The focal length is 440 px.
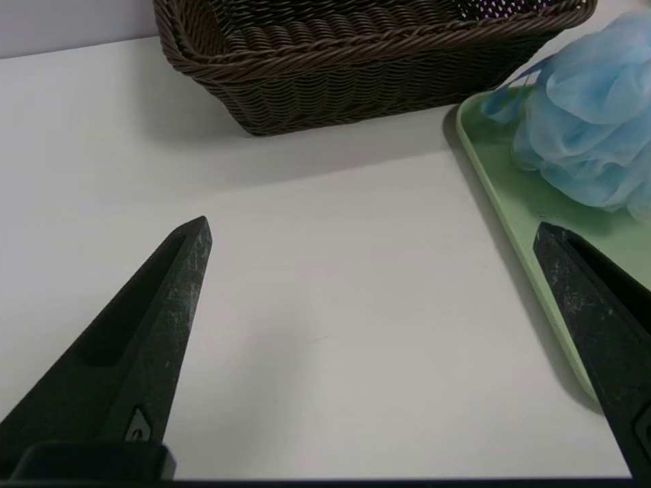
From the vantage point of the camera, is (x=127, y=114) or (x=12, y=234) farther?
(x=127, y=114)

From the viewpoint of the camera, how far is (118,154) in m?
0.365

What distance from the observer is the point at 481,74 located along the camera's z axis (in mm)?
337

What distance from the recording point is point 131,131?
378 millimetres

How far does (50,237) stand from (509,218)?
13.34 inches

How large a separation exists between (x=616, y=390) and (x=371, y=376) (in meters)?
0.191

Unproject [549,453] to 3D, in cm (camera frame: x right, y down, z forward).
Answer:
(12.7, 11.8, 24.0)

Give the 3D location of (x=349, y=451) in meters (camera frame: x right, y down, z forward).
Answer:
(0.014, 0.118, 0.246)

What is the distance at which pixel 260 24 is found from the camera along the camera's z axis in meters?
0.422

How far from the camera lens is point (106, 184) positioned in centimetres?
35.0

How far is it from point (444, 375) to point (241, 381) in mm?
124

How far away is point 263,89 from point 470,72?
160 mm

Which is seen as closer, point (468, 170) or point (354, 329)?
point (354, 329)

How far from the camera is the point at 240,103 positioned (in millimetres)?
314

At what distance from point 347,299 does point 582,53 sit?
0.216m

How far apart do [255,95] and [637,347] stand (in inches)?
11.01

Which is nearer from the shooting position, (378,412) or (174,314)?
(174,314)

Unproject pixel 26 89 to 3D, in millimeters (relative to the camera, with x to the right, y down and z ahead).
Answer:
(-276, -142, 409)

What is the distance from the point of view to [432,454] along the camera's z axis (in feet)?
0.798

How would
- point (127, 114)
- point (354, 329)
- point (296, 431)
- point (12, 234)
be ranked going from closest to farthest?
point (296, 431)
point (354, 329)
point (12, 234)
point (127, 114)

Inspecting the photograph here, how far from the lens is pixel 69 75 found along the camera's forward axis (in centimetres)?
41.7

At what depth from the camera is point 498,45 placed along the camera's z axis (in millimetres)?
297

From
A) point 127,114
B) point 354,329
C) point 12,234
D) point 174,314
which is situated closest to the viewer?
point 174,314
